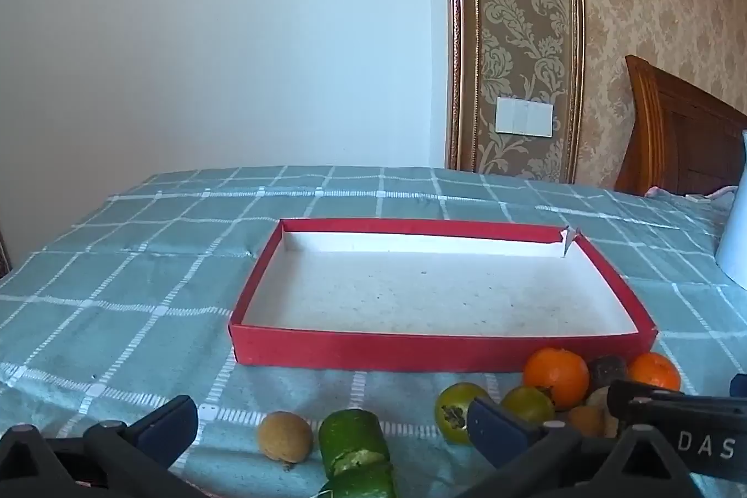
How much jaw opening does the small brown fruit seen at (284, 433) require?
2.9 cm
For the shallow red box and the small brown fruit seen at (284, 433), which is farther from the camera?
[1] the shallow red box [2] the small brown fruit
[1] the shallow red box
